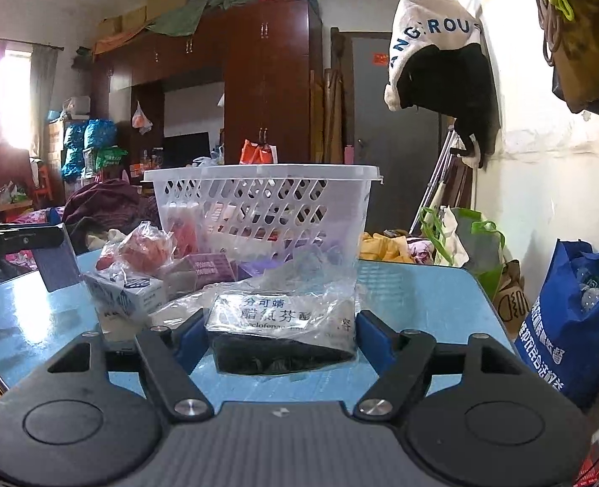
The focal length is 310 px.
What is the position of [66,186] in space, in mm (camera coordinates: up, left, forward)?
(630, 2590, 2766)

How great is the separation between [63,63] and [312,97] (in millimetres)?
3268

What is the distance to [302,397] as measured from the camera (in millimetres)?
175

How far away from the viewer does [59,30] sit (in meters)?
2.384

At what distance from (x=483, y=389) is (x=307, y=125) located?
2.557 metres

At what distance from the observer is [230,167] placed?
304 millimetres

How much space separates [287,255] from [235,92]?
2583 millimetres

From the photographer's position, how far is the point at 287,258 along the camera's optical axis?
1.101 ft

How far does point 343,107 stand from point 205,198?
8.847ft

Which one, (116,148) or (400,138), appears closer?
(400,138)

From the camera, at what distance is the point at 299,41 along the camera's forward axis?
223.7 centimetres

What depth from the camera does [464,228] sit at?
2.510 ft

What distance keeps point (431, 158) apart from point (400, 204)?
50.0 cm

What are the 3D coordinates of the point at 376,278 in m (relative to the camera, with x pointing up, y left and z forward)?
(-0.041, -0.091, 0.364)

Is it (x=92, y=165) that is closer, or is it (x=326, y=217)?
(x=326, y=217)

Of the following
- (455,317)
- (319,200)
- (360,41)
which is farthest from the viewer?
(360,41)

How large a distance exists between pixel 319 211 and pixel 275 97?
2.423 m

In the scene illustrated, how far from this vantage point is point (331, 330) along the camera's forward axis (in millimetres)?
127

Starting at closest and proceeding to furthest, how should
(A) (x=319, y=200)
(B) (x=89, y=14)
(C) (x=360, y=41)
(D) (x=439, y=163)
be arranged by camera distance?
(A) (x=319, y=200) < (D) (x=439, y=163) < (C) (x=360, y=41) < (B) (x=89, y=14)

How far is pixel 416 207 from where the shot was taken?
2.625 m

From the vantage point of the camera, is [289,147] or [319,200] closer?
[319,200]

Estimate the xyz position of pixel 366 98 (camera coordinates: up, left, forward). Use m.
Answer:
(1.267, -0.598, 2.513)

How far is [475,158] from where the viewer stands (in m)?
1.228
